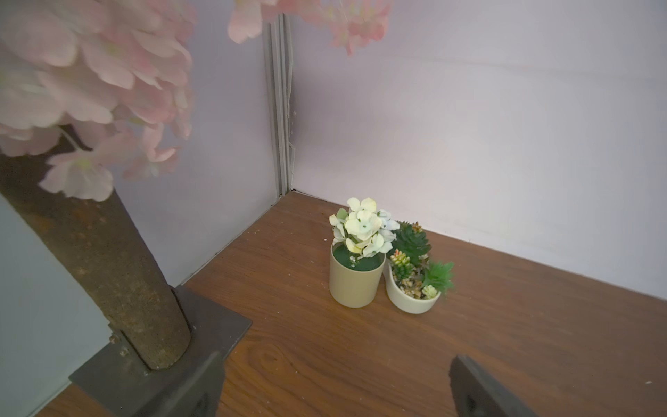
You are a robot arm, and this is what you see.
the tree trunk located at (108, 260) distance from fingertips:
0.191 m.
